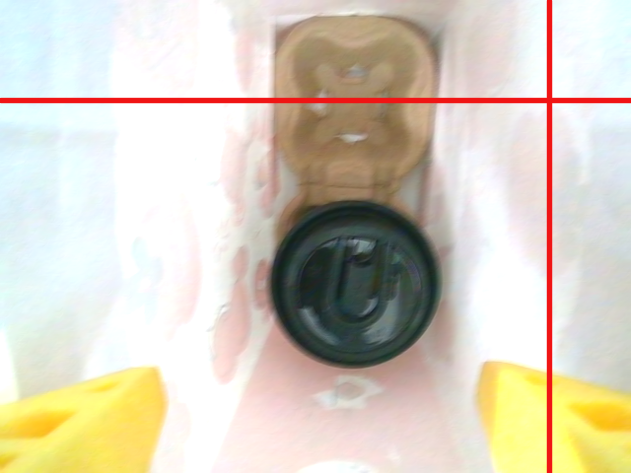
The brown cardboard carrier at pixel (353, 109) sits 29 cm from the camera.
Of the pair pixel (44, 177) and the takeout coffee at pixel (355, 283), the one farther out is the takeout coffee at pixel (355, 283).
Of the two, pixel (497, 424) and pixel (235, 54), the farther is pixel (235, 54).
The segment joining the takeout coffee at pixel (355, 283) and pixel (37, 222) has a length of 14 cm.
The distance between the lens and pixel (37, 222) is 8 cm.
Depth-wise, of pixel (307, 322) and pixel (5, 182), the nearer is pixel (5, 182).
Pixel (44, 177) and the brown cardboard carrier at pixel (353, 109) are 25 cm apart.
